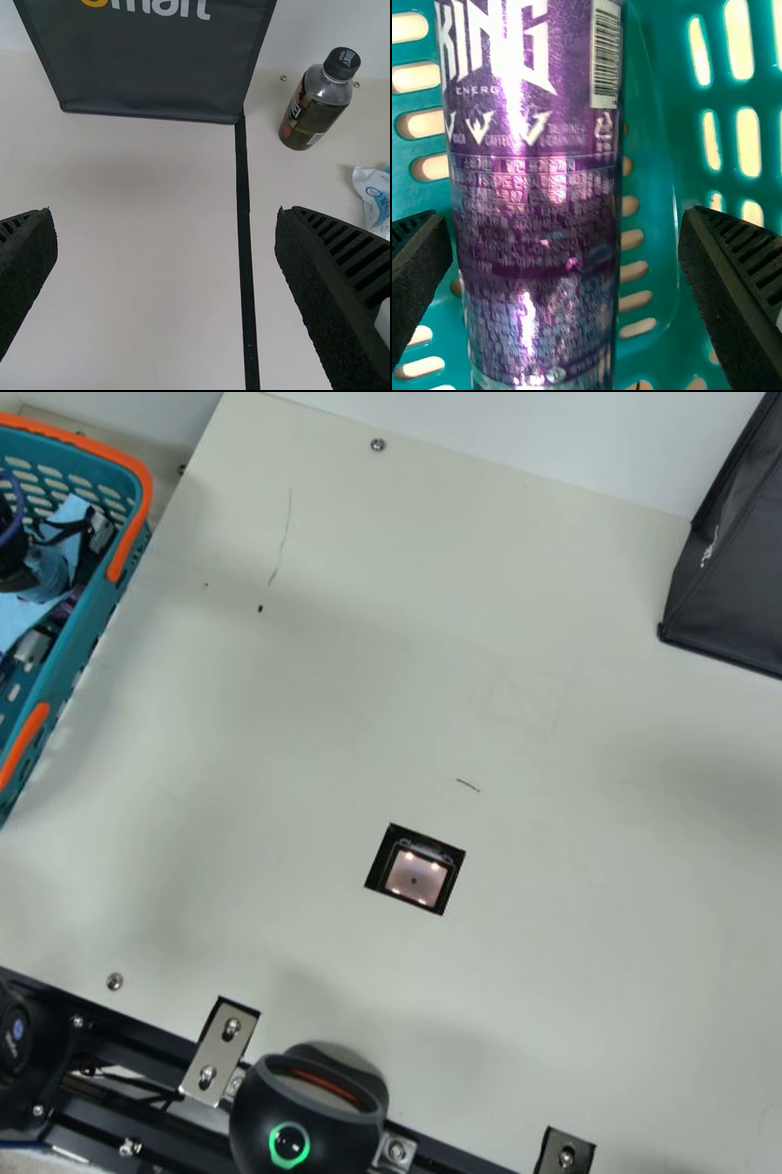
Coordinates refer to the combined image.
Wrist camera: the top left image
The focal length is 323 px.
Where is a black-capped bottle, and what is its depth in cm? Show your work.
Position in the image: (315, 108)
Edge pixels: (294, 149), (348, 48)
Size in the image = sqrt((348 - 294)^2 + (149 - 48)^2) = 115 px
Physical size: about 16.5 cm
Depth = focal length * physical size / size in the image = 323 * 16.5 / 115 = 46.3 cm
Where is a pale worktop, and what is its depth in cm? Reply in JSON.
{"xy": [148, 221], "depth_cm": 45.7}
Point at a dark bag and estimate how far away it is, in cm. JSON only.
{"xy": [148, 70], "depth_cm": 44.8}
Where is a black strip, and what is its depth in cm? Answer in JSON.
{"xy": [244, 237], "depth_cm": 45.7}
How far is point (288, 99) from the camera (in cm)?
57.3
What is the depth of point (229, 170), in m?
0.50
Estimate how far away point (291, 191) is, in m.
0.49
